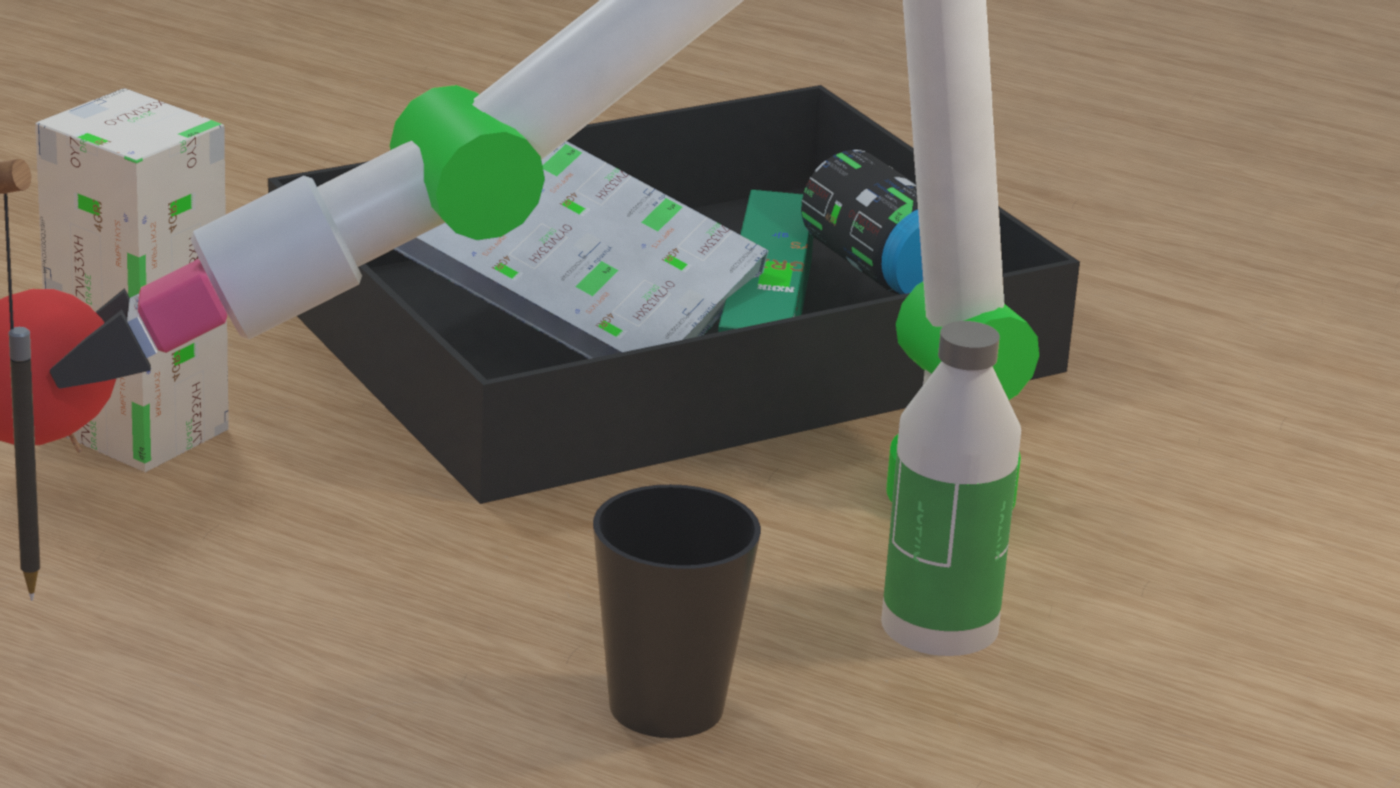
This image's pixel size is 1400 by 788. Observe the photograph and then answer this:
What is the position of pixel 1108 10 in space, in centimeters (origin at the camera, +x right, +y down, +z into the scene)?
(32.0, -30.1, 256.6)

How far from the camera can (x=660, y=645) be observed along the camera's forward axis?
5.224ft

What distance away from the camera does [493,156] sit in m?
1.552

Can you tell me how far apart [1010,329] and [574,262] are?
0.295 meters

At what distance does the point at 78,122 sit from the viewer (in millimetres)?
1785

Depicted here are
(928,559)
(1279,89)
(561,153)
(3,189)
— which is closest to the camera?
(3,189)

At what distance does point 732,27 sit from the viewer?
2490 mm

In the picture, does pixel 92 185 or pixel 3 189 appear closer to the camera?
pixel 3 189

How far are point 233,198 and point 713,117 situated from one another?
1.056 feet

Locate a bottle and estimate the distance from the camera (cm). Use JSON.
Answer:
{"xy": [952, 501], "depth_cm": 166.5}

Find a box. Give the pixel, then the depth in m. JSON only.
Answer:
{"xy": [131, 235], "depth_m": 1.768}

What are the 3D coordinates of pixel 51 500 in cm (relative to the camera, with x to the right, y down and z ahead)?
(-35.7, 5.9, 180.0)

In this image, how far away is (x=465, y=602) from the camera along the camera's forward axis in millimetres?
1729

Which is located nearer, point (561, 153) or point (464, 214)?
point (464, 214)

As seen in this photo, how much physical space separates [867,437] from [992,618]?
23.2 cm

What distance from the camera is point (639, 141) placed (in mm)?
2138

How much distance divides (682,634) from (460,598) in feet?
0.611

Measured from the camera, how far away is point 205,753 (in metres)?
1.592

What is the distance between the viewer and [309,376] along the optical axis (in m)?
1.947
